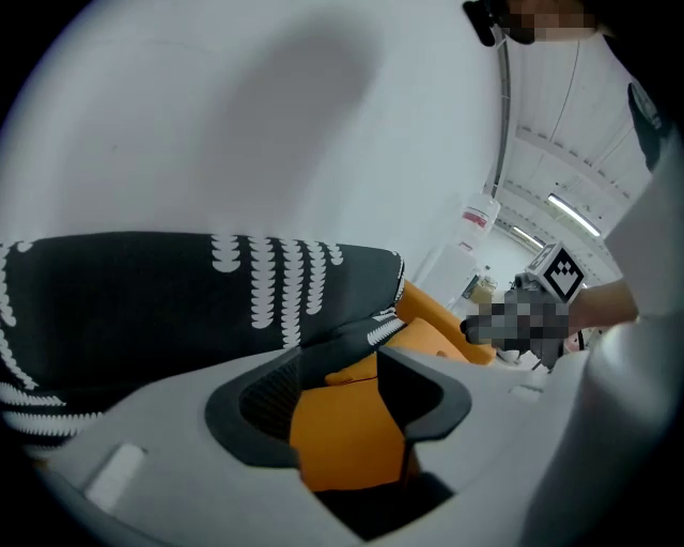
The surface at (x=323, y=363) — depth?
403 millimeters
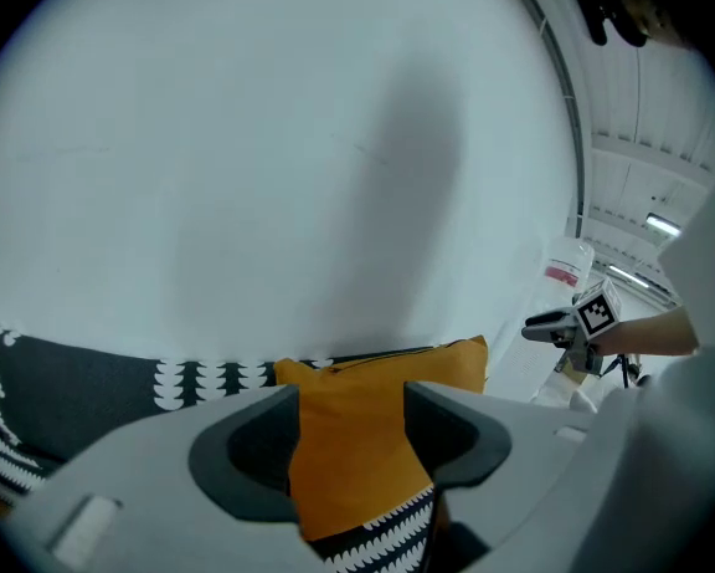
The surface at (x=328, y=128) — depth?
214 millimeters
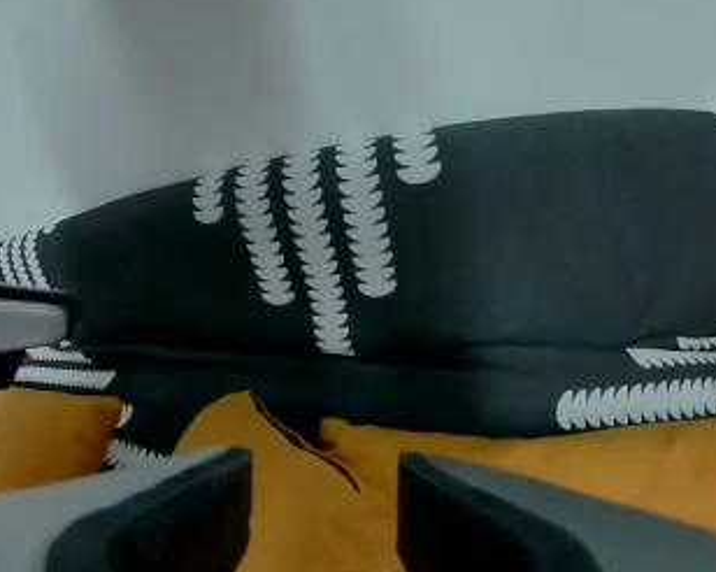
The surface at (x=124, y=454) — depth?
438 millimeters
